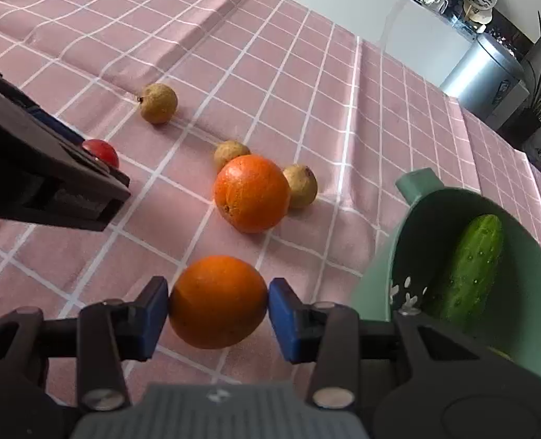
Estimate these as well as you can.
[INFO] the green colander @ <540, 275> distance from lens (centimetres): 22.9
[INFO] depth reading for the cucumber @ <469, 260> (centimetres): 20.1
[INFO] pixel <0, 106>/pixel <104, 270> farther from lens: pixel <104, 270>
